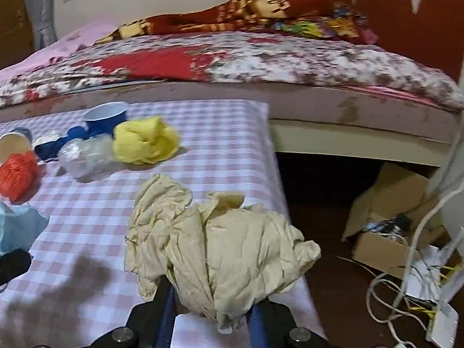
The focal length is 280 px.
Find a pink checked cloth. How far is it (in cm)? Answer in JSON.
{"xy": [75, 293], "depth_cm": 22.6}
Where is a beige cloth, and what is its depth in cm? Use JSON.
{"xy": [226, 256], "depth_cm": 9.6}
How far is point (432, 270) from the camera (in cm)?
65.5
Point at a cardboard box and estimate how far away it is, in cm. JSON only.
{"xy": [398, 190], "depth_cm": 80.5}
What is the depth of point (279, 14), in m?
1.09
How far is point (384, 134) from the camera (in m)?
0.66
